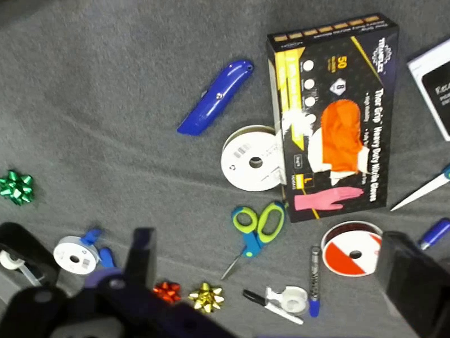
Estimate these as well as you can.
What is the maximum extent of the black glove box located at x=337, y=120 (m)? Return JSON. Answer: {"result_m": 0.246}
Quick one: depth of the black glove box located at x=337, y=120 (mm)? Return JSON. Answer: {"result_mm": 493}
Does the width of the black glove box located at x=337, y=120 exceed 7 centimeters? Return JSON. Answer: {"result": true}
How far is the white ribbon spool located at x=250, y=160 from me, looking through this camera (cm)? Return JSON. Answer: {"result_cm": 61.1}
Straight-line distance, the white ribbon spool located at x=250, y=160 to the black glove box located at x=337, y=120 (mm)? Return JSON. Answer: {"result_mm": 152}
